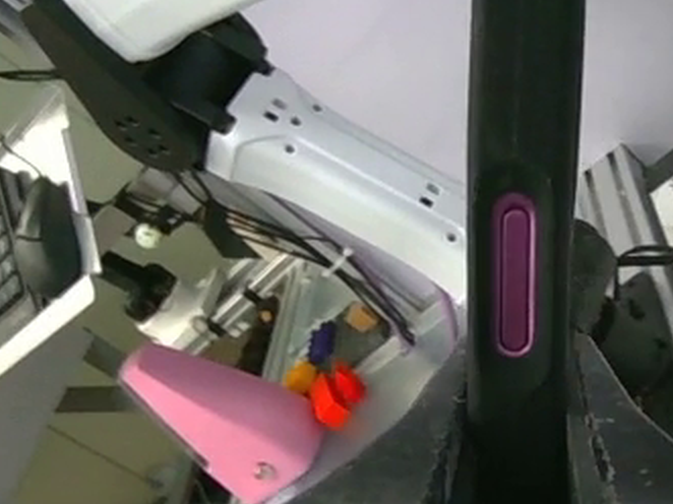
point (462, 456) camera range (cm):
10.1
nearer the camera, point (232, 141) or point (27, 55):
point (232, 141)
sensor-to-point (153, 316) distance (cm):
152.8
farther from viewpoint point (165, 3) vs point (549, 100):
point (165, 3)
point (417, 450) depth estimate (cm):
9.2
